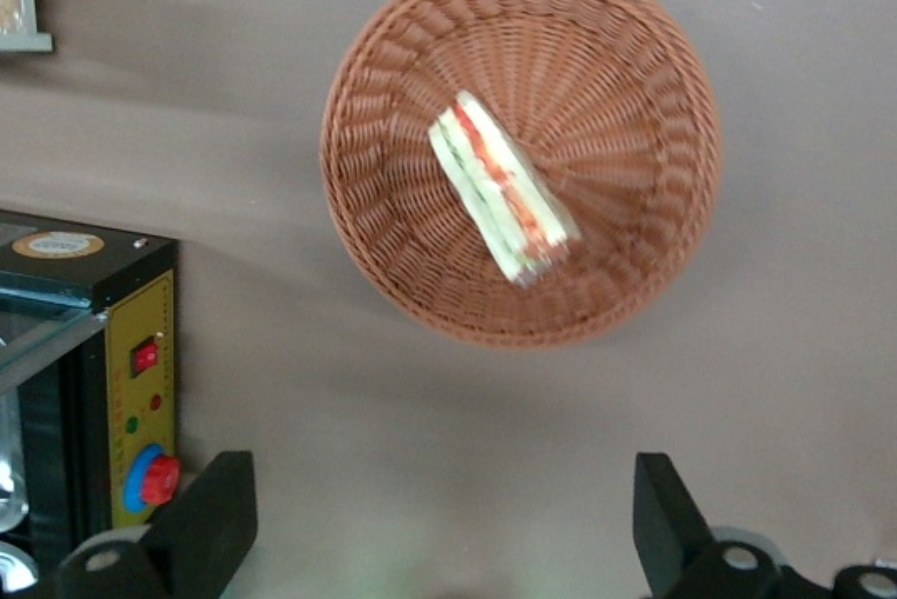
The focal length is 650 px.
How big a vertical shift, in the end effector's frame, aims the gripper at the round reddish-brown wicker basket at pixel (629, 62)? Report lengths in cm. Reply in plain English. Target offset 14 cm up.
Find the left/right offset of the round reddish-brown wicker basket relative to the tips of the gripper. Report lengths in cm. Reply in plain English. Best guess: 11 cm right.
